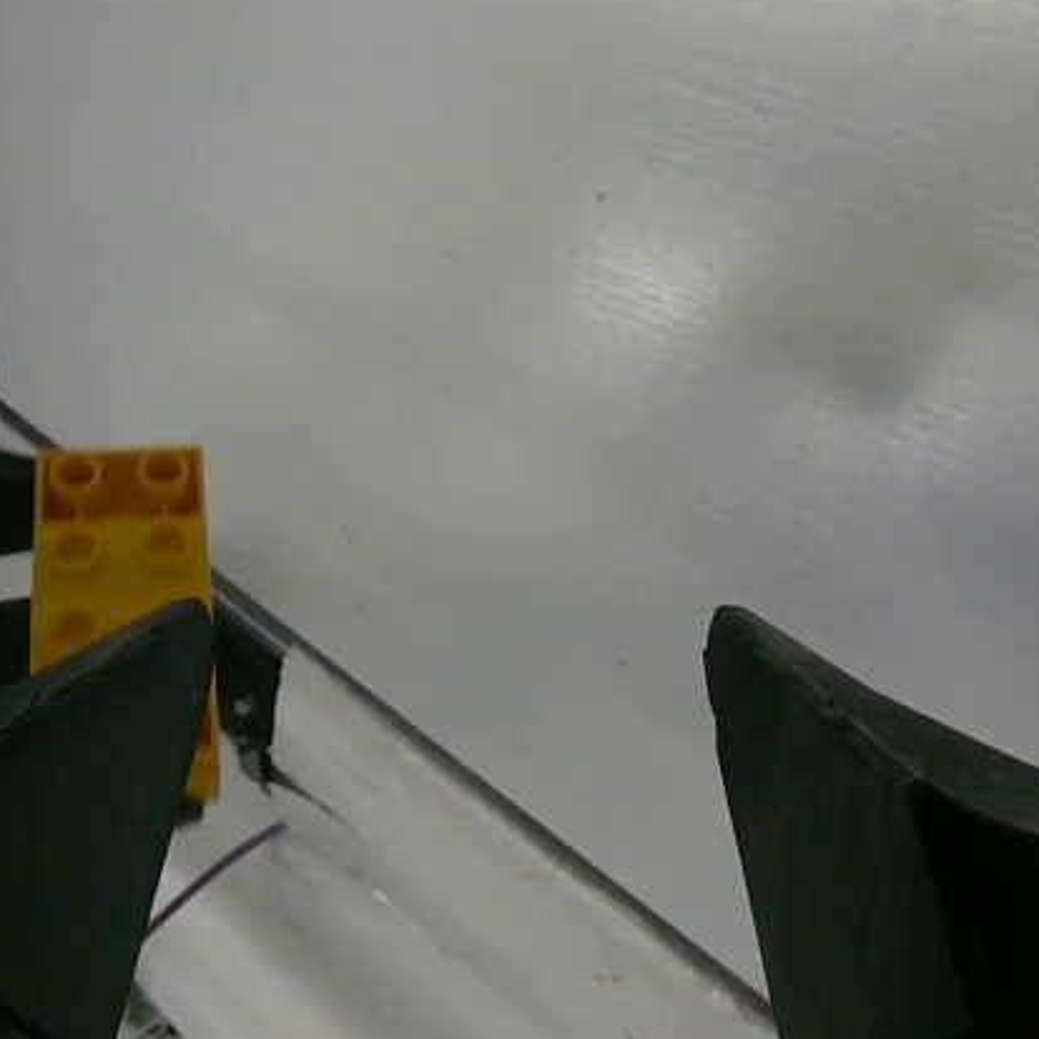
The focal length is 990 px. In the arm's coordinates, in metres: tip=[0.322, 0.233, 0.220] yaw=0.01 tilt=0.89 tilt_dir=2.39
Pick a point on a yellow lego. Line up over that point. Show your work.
Yellow lego: at (121, 560)
Where the gripper would land: (931, 407)
Error right in the picture ≈ -0.070 m
Error up in the picture ≈ -0.003 m
Picture right, in the arm's axes = (cos(yaw), sin(yaw)) = (cos(0.01), sin(0.01)) = (1.000, 0.010)
Picture up, in the arm's axes = (-sin(yaw), cos(yaw)) = (-0.010, 1.000)
Move = error right · picture right + error up · picture up = -0.070 · (1.000, 0.010) + (-0.003) · (-0.010, 1.000) = (-0.070, -0.004) m
New position = tip + move = (0.322, 0.233) + (-0.070, -0.004) = (0.252, 0.229) m
Length of the move = √((-0.070)² + (-0.004)²) = 0.070 m
Lined up already (within 0.02 m)? 0.070 ≥ 0.02, so no
